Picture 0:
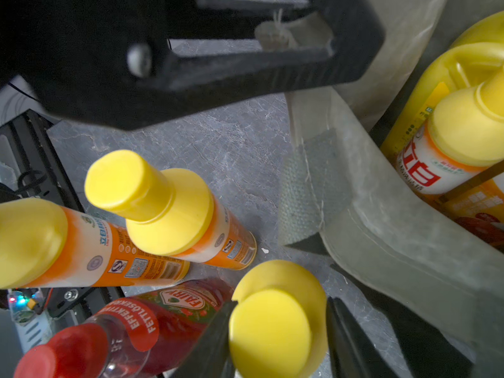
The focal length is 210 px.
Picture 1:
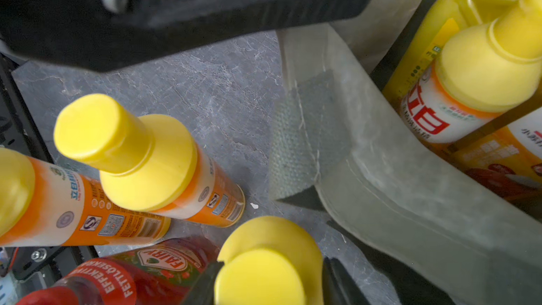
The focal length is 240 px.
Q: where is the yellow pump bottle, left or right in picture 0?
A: right
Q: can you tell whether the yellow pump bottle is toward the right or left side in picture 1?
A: right
